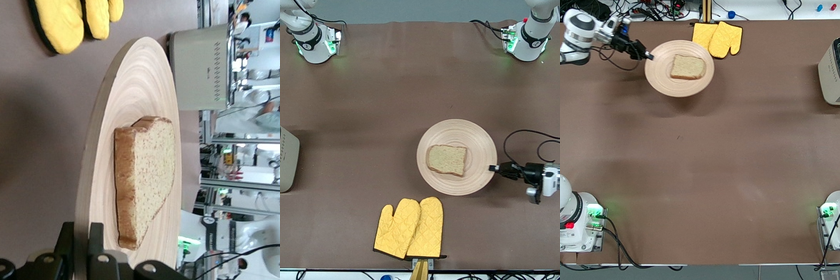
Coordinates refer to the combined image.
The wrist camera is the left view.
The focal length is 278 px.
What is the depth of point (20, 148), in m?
0.30
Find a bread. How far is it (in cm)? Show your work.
Pixel: (148, 170)
Edge pixels: (144, 117), (144, 236)
Size in pixels = 236 − 117 = 119 px
Real size ≈ 11.0 cm
Depth = focal length × real size ÷ size in pixels = 278 × 11.0 ÷ 119 = 25.7 cm
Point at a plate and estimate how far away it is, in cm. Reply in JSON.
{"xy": [133, 91], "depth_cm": 24.6}
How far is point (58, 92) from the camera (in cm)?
35.5
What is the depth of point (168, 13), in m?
0.87
